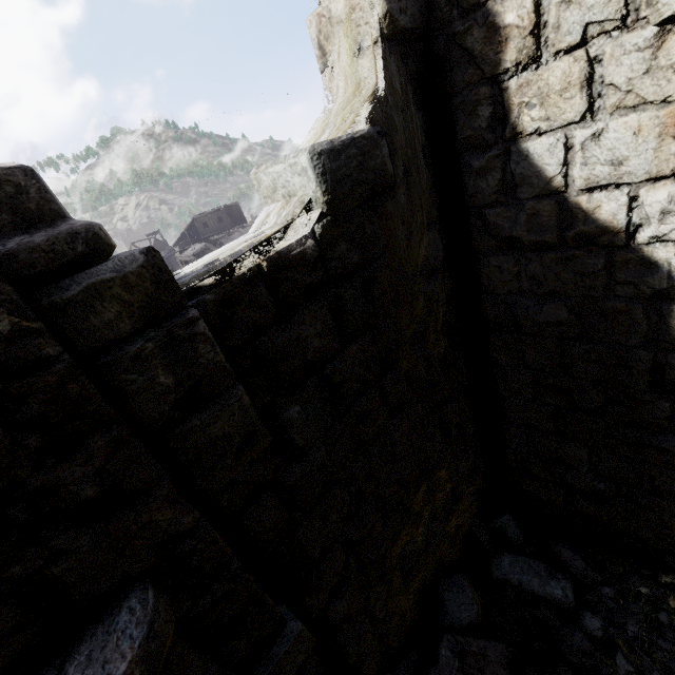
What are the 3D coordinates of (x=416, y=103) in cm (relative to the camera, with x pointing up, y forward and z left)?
(196, 283, -66)

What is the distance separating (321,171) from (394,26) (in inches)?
52.7

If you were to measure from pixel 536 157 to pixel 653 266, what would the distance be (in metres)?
1.24

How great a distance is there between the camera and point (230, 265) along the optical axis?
1.95 meters

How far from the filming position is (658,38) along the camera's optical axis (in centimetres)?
203

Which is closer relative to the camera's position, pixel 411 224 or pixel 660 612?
pixel 411 224

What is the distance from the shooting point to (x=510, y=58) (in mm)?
2508

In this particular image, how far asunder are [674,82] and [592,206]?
80 cm

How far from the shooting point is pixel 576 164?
2.59 metres

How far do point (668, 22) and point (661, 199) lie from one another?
103 centimetres

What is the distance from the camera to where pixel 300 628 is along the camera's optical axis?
6.74 ft

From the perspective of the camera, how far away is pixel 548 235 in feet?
9.78

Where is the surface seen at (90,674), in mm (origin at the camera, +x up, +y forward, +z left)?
(-1167, 1169, 857)

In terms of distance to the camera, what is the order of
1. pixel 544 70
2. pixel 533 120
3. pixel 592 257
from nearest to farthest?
pixel 544 70 < pixel 533 120 < pixel 592 257

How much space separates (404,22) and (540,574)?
6.04 metres

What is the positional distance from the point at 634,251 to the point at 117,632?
12.7 feet

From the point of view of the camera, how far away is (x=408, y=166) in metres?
2.86

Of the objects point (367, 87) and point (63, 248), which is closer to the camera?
point (63, 248)

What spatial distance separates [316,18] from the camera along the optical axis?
8.87 feet

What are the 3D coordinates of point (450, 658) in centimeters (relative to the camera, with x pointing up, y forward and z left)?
(-318, 334, -112)

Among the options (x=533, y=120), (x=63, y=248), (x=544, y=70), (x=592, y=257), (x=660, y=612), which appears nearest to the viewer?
(x=63, y=248)

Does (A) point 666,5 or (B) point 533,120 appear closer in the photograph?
(A) point 666,5

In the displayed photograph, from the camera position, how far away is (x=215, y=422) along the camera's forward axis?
174 centimetres
